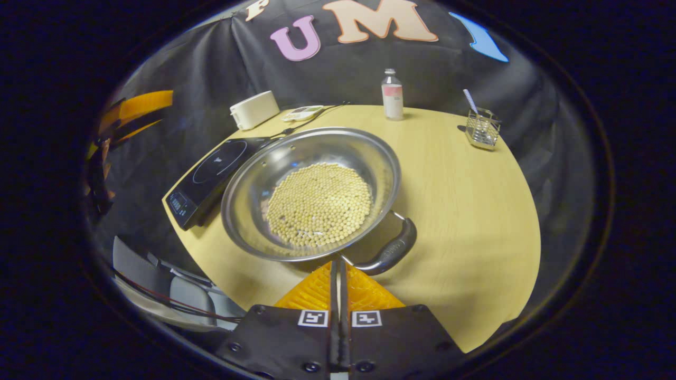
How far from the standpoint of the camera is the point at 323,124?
0.547 metres

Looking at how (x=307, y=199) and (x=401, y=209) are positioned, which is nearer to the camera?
(x=401, y=209)

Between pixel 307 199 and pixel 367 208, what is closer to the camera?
pixel 367 208

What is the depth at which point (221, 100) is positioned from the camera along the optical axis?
56.6 cm

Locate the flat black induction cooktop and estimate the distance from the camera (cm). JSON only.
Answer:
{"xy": [208, 177], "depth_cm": 34.3}

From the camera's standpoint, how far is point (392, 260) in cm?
13.6

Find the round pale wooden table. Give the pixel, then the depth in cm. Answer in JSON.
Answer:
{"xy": [464, 211], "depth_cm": 22.3}

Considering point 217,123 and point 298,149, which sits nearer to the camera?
point 298,149

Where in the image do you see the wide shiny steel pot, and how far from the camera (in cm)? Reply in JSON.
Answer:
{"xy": [253, 195], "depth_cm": 28.9}

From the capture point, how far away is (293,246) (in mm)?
230

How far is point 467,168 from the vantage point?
28.2 centimetres

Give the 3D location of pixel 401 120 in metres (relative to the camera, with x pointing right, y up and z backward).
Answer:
(0.202, 0.272, -0.469)

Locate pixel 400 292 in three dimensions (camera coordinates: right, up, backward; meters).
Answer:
(0.075, -0.135, -0.167)

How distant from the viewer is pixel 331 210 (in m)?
0.270

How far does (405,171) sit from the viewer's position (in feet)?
1.029

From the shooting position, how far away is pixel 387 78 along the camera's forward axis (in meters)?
0.375

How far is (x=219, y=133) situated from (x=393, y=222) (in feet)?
3.229

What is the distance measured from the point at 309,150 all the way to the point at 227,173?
20.8cm

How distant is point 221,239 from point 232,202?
10.6 cm

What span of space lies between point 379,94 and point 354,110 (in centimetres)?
14.0
